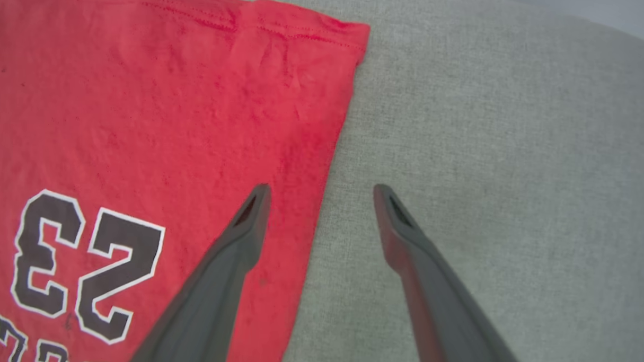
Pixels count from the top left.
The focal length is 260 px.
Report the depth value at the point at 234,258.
7.6 centimetres
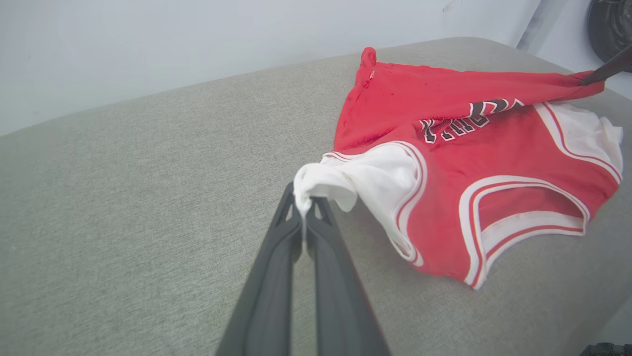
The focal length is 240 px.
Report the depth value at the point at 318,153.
26.4 centimetres
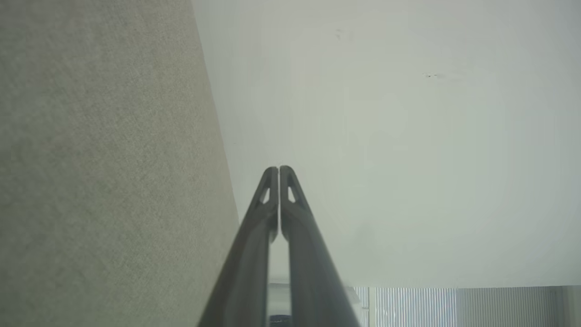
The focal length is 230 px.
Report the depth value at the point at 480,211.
75.9 centimetres
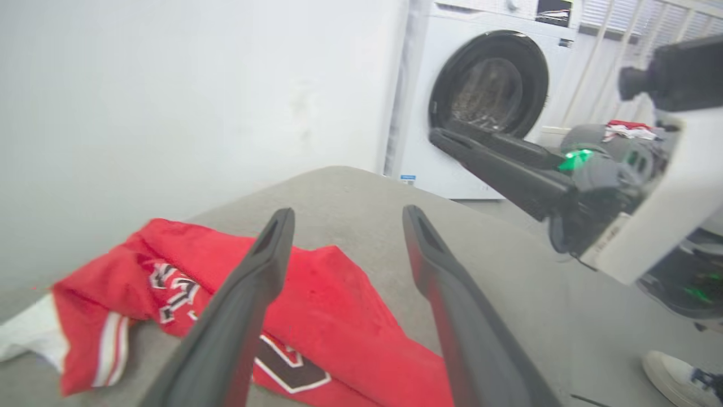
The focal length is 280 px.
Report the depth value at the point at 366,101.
89.8 centimetres
